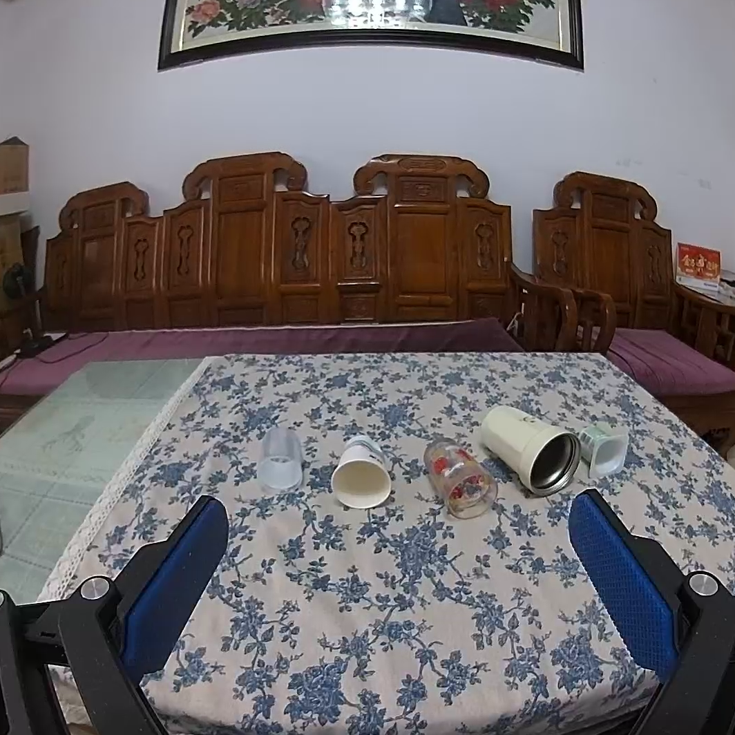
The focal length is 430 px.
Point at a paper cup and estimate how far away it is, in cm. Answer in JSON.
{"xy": [360, 479], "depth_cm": 49.9}
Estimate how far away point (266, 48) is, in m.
1.27
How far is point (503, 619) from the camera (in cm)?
35.5
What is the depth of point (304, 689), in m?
0.28
